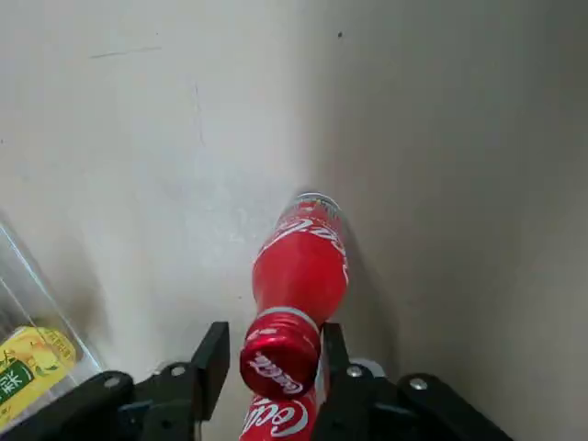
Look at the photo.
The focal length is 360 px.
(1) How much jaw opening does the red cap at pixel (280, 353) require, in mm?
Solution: roughly 26 mm
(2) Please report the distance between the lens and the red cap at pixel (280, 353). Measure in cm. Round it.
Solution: It's 12 cm away.
